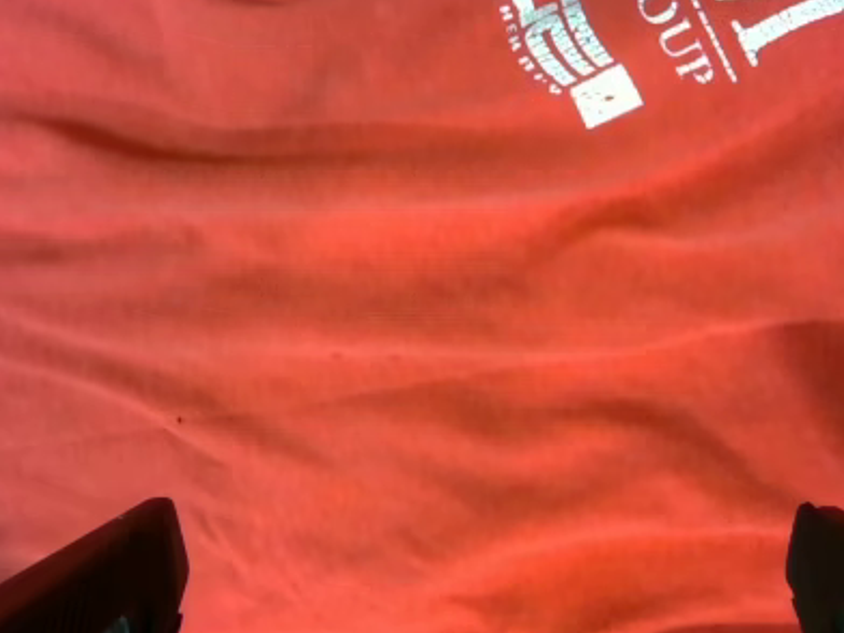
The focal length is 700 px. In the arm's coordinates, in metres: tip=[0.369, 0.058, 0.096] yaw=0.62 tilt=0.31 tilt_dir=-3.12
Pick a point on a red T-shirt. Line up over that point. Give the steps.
Red T-shirt: pixel (500, 248)
Spot straight below the gripper: (601, 314)
Gap right in the picture ≈ -0.029 m
Gap up in the picture ≈ 0.017 m
Picture right, in the arm's axes = (cos(yaw), sin(yaw)) = (cos(0.62), sin(0.62)) = (0.814, 0.581)
Picture up, in the arm's axes = (-sin(yaw), cos(yaw)) = (-0.581, 0.814)
Move = gap right · picture right + gap up · picture up = -0.029 · (0.814, 0.581) + 0.017 · (-0.581, 0.814) = (-0.033, -0.003) m
New position = tip + move = (0.369, 0.058) + (-0.033, -0.003) = (0.336, 0.055) m
Distance to move = √((-0.033)² + (-0.003)²) = 0.033 m
Lined up to begin with (within 0.02 m)? 0.033 ≥ 0.02, so no
